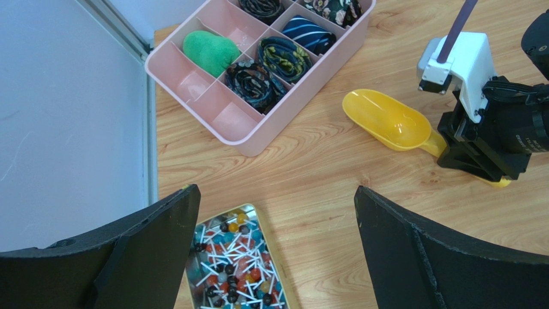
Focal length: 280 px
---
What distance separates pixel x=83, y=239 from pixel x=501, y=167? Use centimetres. That's roughly 34.7 centimeters.
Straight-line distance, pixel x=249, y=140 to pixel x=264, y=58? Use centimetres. ~14.5 centimeters
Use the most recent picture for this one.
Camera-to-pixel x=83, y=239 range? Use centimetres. Estimated at 7.7 centimeters.
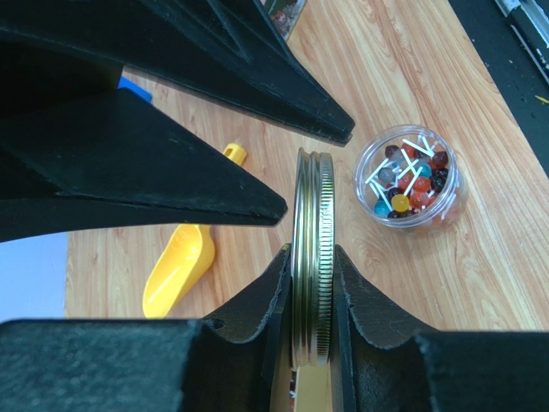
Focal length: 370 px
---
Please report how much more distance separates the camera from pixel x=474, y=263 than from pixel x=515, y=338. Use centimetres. Close to 25.9 centimeters.
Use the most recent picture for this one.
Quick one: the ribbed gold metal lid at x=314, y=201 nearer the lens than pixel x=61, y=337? Nope
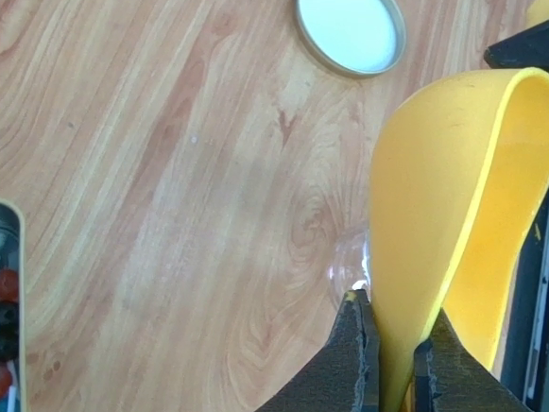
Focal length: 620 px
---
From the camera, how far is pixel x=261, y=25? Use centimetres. Somewhere near 42.3 centimeters.
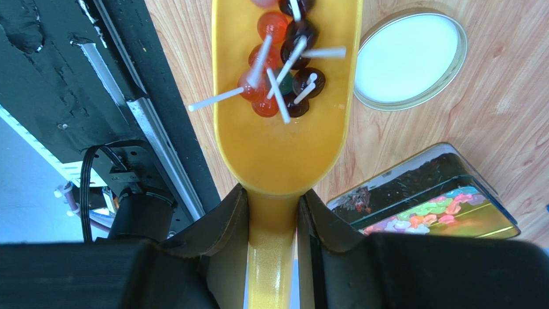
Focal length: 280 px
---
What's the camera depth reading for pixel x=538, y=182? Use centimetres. Roughly 36.0 centimeters from the viewpoint.
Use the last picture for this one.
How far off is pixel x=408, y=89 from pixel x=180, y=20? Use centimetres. About 19.3 centimeters, straight-line.
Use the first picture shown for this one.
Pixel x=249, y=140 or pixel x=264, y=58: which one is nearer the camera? It's pixel x=249, y=140.
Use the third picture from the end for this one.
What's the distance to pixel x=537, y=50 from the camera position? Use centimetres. The camera is 29.8 centimeters from pixel x=537, y=50.
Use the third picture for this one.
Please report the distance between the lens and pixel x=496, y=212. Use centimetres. The depth is 16.7 centimeters.
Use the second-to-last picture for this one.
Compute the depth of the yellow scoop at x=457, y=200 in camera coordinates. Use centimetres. I'd say 11.8 centimeters.
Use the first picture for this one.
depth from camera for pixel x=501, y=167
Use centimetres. Around 28.0 centimeters.
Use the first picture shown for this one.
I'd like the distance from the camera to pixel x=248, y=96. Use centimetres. I'd say 41.5 centimeters.
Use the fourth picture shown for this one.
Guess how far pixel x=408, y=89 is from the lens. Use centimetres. 24.6 centimeters, roughly.
